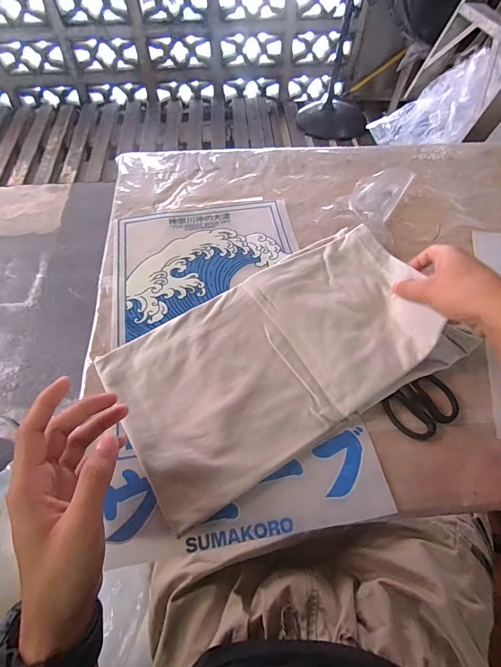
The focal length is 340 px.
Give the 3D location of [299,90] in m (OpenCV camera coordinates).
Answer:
(0.317, -1.578, 2.233)

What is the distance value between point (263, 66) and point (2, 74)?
1.537 metres

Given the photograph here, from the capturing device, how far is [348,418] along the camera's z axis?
0.350 m

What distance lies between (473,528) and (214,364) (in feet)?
1.714

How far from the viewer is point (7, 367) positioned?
126.0 cm

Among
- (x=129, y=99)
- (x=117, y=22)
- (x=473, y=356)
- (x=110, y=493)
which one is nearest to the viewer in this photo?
(x=110, y=493)

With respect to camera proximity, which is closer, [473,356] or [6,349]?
[473,356]

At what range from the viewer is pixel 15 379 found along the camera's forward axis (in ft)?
4.090

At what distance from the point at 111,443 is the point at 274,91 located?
256.5 centimetres

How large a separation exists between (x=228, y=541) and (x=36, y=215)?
186.9 cm

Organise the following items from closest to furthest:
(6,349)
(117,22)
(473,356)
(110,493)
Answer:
(110,493) → (473,356) → (6,349) → (117,22)

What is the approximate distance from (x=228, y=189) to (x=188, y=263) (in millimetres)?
154

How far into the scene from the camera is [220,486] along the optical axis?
308 millimetres

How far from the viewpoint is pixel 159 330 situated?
39.0 cm

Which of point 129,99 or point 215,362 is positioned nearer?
point 215,362

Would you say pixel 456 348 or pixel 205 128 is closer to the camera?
pixel 456 348

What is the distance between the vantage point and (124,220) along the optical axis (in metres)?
0.486

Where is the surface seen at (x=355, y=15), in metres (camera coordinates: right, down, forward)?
(0.534, -1.619, 1.753)

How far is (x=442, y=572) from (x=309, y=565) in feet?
0.613

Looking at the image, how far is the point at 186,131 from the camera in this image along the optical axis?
6.888 feet

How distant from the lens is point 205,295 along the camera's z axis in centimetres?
42.8

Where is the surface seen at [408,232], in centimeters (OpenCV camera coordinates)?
(22.3, -14.3, 48.7)

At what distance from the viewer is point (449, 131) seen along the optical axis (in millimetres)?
1106
